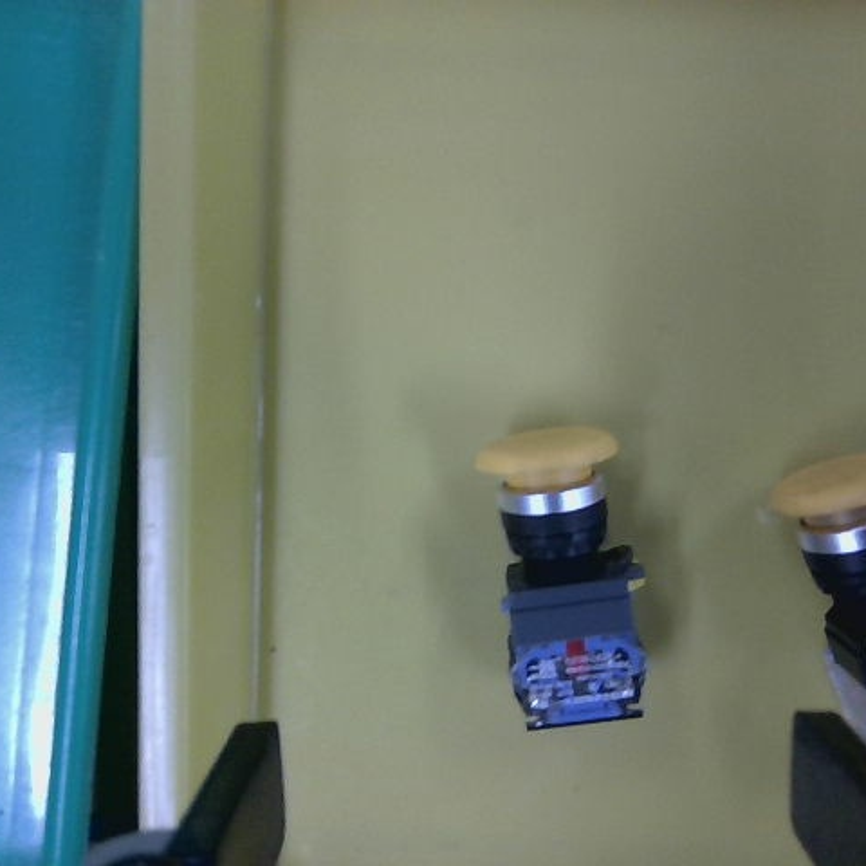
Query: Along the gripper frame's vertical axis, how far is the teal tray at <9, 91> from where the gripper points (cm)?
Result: up: 14.8 centimetres
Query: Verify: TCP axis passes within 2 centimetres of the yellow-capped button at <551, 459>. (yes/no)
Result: no
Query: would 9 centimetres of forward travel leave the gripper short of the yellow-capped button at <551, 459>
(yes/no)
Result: no
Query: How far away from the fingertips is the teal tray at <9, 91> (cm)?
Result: 23.1 centimetres
